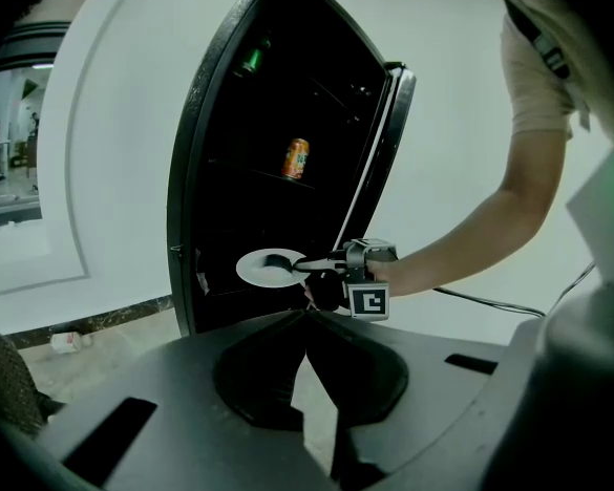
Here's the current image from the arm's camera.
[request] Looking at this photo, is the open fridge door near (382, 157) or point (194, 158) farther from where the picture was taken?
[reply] the open fridge door near (382, 157)
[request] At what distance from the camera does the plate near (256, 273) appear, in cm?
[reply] 28.6 cm
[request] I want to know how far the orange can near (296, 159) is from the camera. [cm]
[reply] 39.7 cm
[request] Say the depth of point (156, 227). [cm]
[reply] 36.2 cm
